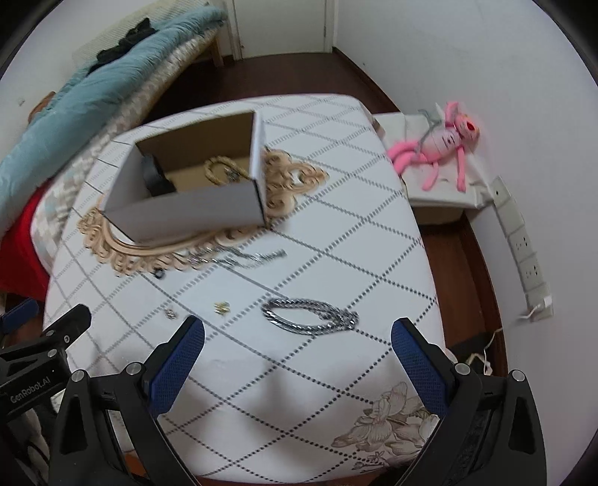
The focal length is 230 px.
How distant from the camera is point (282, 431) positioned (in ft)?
0.517

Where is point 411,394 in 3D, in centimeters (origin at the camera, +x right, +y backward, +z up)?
(10.6, -16.6, -13.0)

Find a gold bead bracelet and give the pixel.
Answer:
(221,170)

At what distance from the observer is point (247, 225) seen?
24.0 centimetres

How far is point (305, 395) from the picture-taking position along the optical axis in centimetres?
17.2

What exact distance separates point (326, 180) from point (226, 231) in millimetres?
131

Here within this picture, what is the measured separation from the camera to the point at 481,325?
57.9 cm

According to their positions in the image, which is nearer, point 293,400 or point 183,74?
point 293,400

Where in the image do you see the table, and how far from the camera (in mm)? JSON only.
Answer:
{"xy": [336, 232], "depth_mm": 237}

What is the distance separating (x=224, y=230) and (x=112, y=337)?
7.33 inches

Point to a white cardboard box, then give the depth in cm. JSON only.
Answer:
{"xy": [186, 213], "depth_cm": 20.6}

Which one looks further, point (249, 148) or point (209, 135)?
point (249, 148)

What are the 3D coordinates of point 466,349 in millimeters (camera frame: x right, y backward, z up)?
(538, -542, -304)

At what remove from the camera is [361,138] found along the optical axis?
303mm

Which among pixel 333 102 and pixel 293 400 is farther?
pixel 333 102

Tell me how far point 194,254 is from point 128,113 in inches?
23.58

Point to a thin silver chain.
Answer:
(239, 257)

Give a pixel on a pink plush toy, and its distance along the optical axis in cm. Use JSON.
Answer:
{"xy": [444, 146], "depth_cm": 56.3}

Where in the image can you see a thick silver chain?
(310, 316)

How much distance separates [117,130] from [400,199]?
680mm

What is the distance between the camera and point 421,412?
157mm

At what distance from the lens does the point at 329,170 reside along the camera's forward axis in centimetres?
27.4

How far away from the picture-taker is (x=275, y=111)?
338 millimetres
